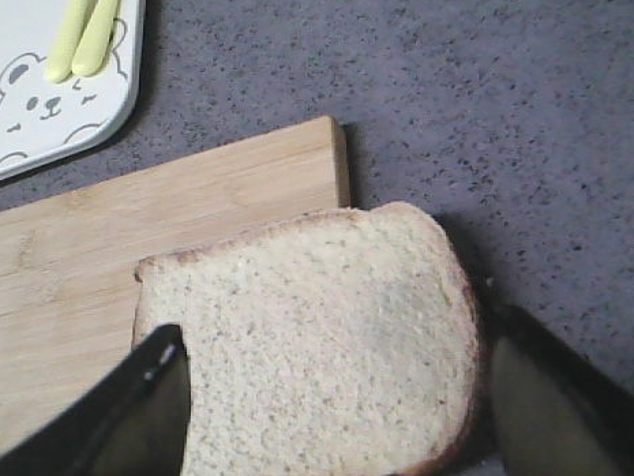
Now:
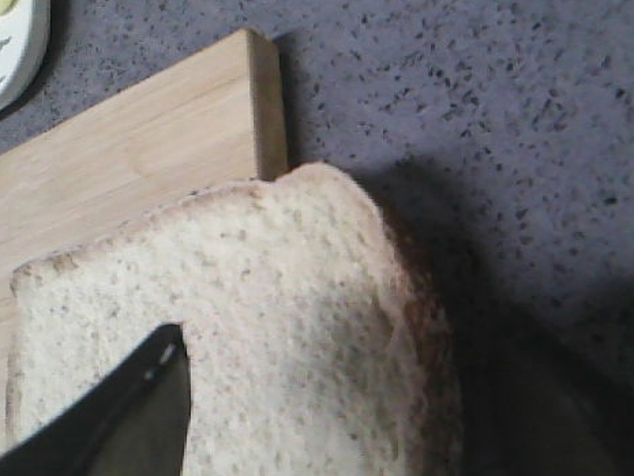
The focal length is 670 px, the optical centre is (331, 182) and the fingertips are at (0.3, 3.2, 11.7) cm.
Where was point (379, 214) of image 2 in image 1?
[445, 234]
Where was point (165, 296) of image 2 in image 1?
[280, 280]
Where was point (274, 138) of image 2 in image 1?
[344, 191]
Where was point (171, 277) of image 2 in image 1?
[284, 268]
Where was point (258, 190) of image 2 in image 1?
[356, 215]
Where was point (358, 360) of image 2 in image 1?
[429, 320]
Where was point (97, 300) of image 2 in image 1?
[219, 283]
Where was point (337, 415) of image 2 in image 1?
[414, 352]
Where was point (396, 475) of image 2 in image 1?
[455, 385]
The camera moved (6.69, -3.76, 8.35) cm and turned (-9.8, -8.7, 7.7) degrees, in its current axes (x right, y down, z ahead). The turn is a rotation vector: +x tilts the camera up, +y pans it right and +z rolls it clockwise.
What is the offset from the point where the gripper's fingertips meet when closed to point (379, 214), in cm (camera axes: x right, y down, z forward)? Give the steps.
In image 1: (445, 234)
Lens distortion: small
Without the rotation = (445, 234) rotated by (9.8, 8.7, -7.7) degrees = (552, 95)
Parallax in x = 552 - 379 = 173 px
Pixels from centre = 552 - 331 = 221 px
Depth = (focal length * move right - pixels from centre * move ahead) / parallax = (670 * 6.69 - 221 * 8.35) / 173 = (4482.3 - 1845.35) / 173 = 2636.95 / 173 = 15.2 cm
Right of the camera = (x - centre x) * depth / focal length = (379 - 331) * 15.2 / 670 = 1.1 cm
Down from the camera = (y - centre y) * depth / focal length = (214 - 182) * 15.2 / 670 = 0.7 cm
Offset = (right, down, depth) - fingertips = (1.1, 0.7, 15.2) - (0.3, 3.2, 11.7) = (0.8, -2.5, 3.5) cm
Would the fingertips close on that exact spot? no
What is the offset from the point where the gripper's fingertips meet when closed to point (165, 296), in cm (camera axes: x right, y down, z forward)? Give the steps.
In image 1: (280, 280)
Lens distortion: small
Without the rotation = (280, 280) rotated by (9.8, 8.7, -7.7) degrees = (388, 164)
Parallax in x = 388 - 165 = 223 px
Pixels from centre = 388 - 331 = 57 px
Depth = (focal length * move right - pixels from centre * move ahead) / parallax = (670 * 6.69 - 57 * 8.35) / 223 = (4482.3 - 475.95) / 223 = 4006.35 / 223 = 18.0 cm
Right of the camera = (x - centre x) * depth / focal length = (165 - 331) * 18.0 / 670 = -4.5 cm
Down from the camera = (y - centre y) * depth / focal length = (296 - 182) * 18.0 / 670 = 3.1 cm
Offset = (right, down, depth) - fingertips = (-4.5, 3.1, 18.0) - (0.3, 3.2, 11.7) = (-4.8, -0.1, 6.3) cm
Would the fingertips close on that exact spot? no
